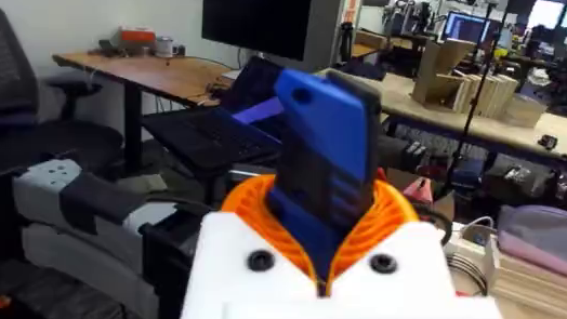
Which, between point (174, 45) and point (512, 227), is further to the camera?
point (174, 45)

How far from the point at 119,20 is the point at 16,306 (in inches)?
57.71

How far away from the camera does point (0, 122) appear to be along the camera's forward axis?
1314mm

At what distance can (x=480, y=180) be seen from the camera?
2530mm

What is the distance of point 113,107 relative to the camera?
2.436m

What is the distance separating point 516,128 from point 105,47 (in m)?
2.207

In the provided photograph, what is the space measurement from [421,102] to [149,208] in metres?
2.077

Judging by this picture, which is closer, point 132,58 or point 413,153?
point 132,58

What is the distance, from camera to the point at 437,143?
3.159 m

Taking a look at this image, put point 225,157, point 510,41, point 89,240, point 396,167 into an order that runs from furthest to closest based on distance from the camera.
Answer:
point 510,41 > point 396,167 > point 225,157 > point 89,240

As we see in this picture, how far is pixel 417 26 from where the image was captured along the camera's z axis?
3668mm

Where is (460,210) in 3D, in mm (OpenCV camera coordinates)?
(1115, 322, 2425)

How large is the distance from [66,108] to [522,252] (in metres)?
2.096

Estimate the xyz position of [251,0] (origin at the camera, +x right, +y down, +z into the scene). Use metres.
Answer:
(-0.146, -0.740, 1.840)

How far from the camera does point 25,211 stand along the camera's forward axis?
0.447 meters

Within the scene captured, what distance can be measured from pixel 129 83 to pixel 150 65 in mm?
259

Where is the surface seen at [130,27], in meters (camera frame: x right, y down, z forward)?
(-0.839, -0.729, 2.237)

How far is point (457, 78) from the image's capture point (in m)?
2.065

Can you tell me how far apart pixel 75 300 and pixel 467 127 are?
1.865 meters

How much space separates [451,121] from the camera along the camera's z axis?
200.7 cm

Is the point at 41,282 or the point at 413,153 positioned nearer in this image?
the point at 41,282

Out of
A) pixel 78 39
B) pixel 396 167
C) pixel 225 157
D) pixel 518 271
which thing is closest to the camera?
pixel 518 271

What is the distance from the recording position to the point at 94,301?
5.233 ft
